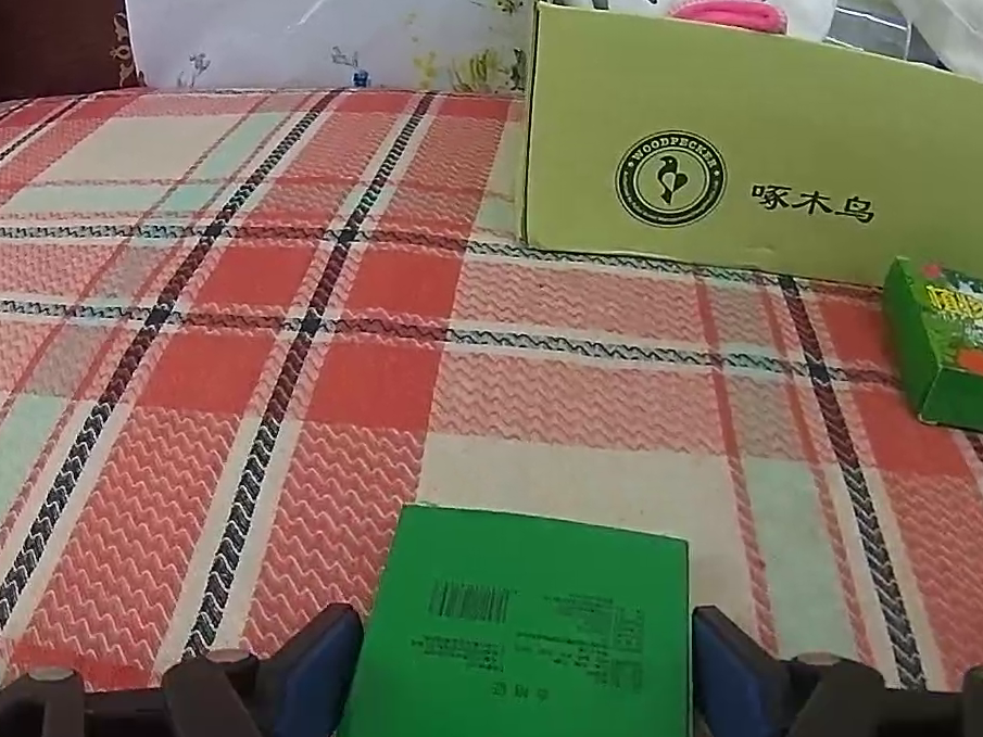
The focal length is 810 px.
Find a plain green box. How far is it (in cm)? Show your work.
Location: (520, 694)
Endpoints: (362, 652), (690, 698)
Apparent size = √((690 - 362)² + (698 - 652)²) = 331 px
Real size ≈ 5.5 cm
Distance from the camera = focal length × real size / apparent size = 810 × 5.5 / 331 = 13.5 cm
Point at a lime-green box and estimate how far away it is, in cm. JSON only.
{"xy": [979, 360], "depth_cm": 21.7}
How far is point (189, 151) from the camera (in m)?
0.320
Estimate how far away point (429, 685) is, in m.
0.127
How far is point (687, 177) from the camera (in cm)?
25.0
